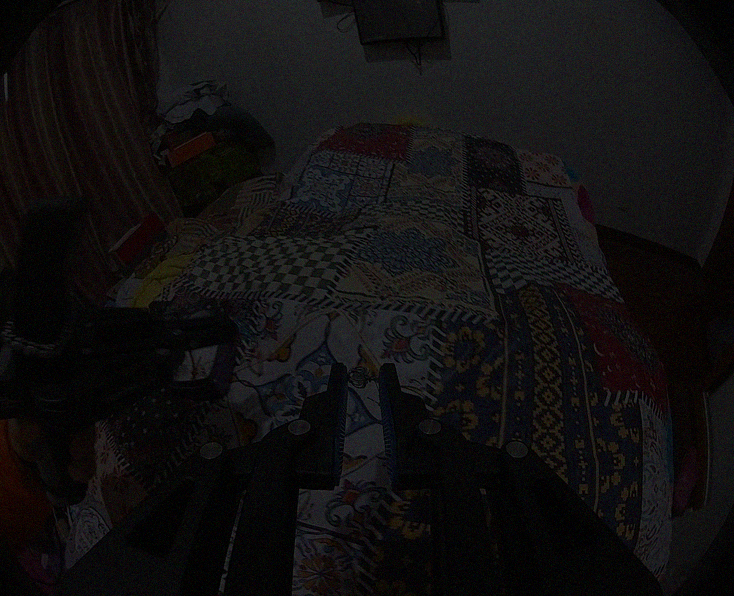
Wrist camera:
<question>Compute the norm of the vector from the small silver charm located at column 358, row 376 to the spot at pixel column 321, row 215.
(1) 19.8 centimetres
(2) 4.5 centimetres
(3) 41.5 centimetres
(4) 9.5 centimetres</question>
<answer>(3) 41.5 centimetres</answer>
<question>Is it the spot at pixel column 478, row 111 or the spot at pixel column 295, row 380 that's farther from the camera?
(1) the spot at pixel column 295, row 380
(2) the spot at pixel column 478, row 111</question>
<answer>(2) the spot at pixel column 478, row 111</answer>
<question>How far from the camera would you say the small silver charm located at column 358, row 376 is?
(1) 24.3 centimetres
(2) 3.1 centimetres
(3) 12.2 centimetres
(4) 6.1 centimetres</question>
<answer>(1) 24.3 centimetres</answer>
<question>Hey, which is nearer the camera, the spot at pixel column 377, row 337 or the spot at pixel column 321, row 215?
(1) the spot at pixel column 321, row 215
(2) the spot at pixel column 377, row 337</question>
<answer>(2) the spot at pixel column 377, row 337</answer>
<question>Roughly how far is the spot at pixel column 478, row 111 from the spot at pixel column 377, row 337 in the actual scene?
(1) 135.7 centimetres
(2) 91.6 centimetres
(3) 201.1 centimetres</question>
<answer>(1) 135.7 centimetres</answer>
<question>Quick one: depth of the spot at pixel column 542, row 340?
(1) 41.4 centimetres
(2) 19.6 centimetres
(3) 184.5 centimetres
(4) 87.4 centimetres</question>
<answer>(2) 19.6 centimetres</answer>
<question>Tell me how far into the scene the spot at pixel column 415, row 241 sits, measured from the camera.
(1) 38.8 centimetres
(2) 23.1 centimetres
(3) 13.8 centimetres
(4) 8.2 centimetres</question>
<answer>(1) 38.8 centimetres</answer>
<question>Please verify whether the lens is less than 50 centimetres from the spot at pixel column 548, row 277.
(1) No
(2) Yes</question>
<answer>(2) Yes</answer>
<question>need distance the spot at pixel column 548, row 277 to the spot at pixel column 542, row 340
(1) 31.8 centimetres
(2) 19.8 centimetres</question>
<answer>(2) 19.8 centimetres</answer>
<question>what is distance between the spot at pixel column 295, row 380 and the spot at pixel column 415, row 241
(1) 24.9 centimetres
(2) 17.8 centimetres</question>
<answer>(1) 24.9 centimetres</answer>
